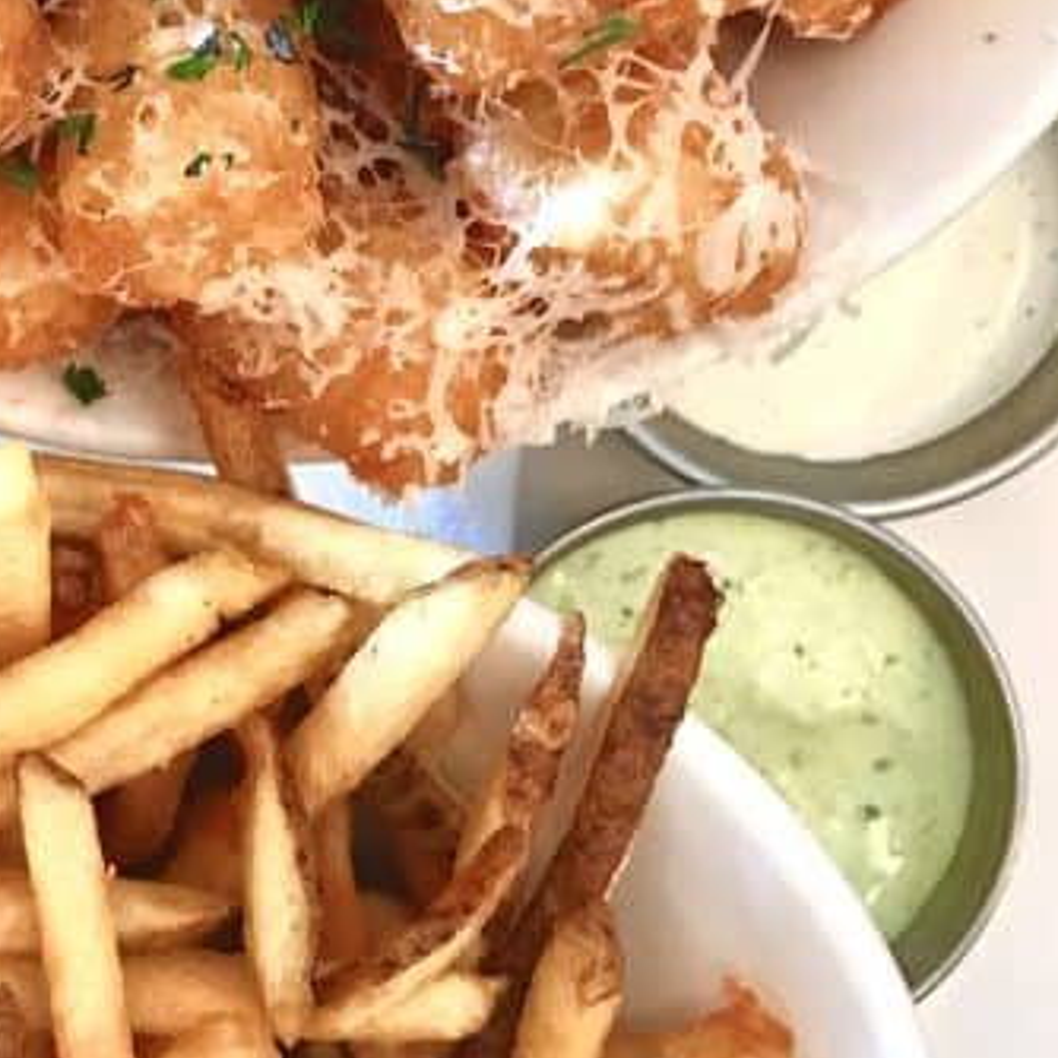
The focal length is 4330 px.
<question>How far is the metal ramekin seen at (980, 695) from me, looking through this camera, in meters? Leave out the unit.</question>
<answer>0.519</answer>
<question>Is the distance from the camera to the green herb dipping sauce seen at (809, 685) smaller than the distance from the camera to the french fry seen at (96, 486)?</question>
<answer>no</answer>
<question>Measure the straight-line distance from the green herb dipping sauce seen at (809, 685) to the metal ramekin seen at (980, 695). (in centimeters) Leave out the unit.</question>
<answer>2.0</answer>
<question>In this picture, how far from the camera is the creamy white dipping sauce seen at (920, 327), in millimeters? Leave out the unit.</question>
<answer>529</answer>
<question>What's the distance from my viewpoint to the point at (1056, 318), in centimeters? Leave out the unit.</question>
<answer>52.7</answer>
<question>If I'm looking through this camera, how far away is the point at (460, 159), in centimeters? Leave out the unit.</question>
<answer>44.8</answer>
